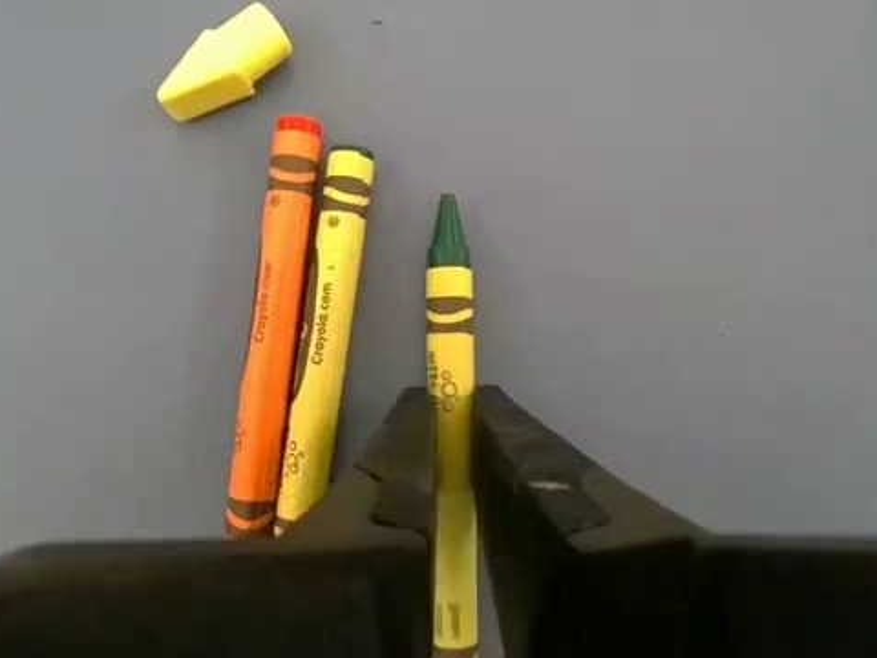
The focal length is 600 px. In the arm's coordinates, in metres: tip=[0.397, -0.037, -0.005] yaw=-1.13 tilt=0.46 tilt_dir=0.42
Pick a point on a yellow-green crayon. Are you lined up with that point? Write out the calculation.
Yellow-green crayon: pixel (450, 348)
Spot straight below the gripper: (452, 427)
Offset right in the image ~ -0.001 m
Offset up in the image ~ 0.014 m
Image right, in the arm's axes = (cos(yaw), sin(yaw)) = (cos(-1.13), sin(-1.13)) = (0.427, -0.904)
Image up, in the arm's axes = (-sin(yaw), cos(yaw)) = (0.904, 0.427)
Move = offset right * image right + offset up * image up = -0.001 * (0.427, -0.904) + 0.014 * (0.904, 0.427) = (0.012, 0.007) m
Target = tip + move = (0.397, -0.037) + (0.012, 0.007) = (0.409, -0.030) m
Length of the move = sqrt(0.012**2 + 0.007**2) = 0.014 m
Lined up (within 0.02 m)? 0.014 < 0.02, so yes
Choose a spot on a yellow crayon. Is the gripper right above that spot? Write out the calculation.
Yellow crayon: pixel (320, 318)
Spot straight below the gripper: (452, 427)
Offset right in the image ~ -0.023 m
Offset up in the image ~ 0.019 m
Image right, in the arm's axes = (cos(yaw), sin(yaw)) = (cos(-1.13), sin(-1.13)) = (0.427, -0.904)
Image up, in the arm's axes = (-sin(yaw), cos(yaw)) = (0.904, 0.427)
Move = offset right * image right + offset up * image up = -0.023 * (0.427, -0.904) + 0.019 * (0.904, 0.427) = (0.007, 0.029) m
Target = tip + move = (0.397, -0.037) + (0.007, 0.029) = (0.404, -0.008) m
Length of the move = sqrt(0.007**2 + 0.029**2) = 0.030 m
Lined up (within 0.02 m)? 0.030 >= 0.02, so no
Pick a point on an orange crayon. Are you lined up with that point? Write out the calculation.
Orange crayon: pixel (271, 329)
Spot straight below the gripper: (452, 427)
Offset right in the image ~ -0.032 m
Offset up in the image ~ 0.017 m
Image right, in the arm's axes = (cos(yaw), sin(yaw)) = (cos(-1.13), sin(-1.13)) = (0.427, -0.904)
Image up, in the arm's axes = (-sin(yaw), cos(yaw)) = (0.904, 0.427)
Move = offset right * image right + offset up * image up = -0.032 * (0.427, -0.904) + 0.017 * (0.904, 0.427) = (0.002, 0.036) m
Target = tip + move = (0.397, -0.037) + (0.002, 0.036) = (0.399, -0.001) m
Length of the move = sqrt(0.002**2 + 0.036**2) = 0.036 m
Lined up (within 0.02 m)? 0.036 >= 0.02, so no
